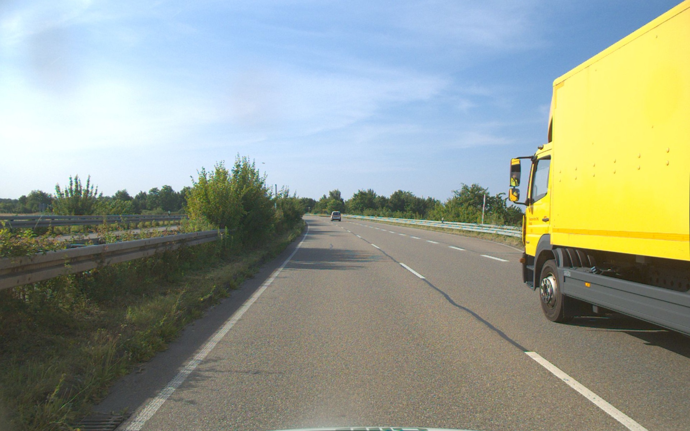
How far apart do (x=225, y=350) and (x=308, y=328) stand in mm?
1529

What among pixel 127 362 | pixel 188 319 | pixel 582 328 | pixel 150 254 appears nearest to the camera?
pixel 127 362

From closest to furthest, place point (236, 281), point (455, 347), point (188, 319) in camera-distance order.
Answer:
point (455, 347)
point (188, 319)
point (236, 281)

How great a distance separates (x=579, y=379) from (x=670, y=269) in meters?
2.35

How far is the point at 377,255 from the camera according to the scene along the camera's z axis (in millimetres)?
21263

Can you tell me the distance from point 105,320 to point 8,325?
137cm

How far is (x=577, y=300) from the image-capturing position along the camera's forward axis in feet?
24.9

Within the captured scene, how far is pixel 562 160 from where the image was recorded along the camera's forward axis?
850 cm

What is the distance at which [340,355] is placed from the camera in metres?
6.26

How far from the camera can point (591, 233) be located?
22.8ft

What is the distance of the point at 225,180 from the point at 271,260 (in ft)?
9.23

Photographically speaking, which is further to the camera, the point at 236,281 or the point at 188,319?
the point at 236,281

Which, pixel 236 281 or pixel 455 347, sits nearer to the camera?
pixel 455 347

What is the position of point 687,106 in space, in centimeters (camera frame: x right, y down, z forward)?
(302, -90, 520)

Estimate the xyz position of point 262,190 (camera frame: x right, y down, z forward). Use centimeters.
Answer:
(-323, -74, 2135)

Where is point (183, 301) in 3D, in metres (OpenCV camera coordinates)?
(-2.46, 1.26, 8.57)

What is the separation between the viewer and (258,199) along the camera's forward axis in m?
22.0

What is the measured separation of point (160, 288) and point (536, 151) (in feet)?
21.1

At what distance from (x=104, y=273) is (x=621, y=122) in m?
7.02

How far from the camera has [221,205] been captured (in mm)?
17298

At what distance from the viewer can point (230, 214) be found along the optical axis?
691 inches

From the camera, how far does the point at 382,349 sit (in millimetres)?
6526

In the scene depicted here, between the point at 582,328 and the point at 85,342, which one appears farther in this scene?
the point at 582,328
